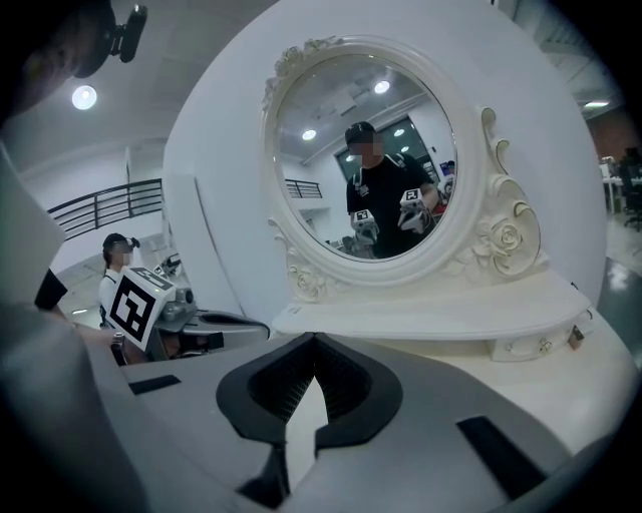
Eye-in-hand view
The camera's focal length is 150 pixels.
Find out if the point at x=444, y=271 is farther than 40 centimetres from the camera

nope

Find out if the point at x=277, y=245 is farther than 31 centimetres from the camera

yep

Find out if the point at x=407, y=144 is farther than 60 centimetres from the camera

nope

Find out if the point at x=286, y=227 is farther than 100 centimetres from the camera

nope

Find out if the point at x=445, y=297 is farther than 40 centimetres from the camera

nope

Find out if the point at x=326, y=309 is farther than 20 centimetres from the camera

yep

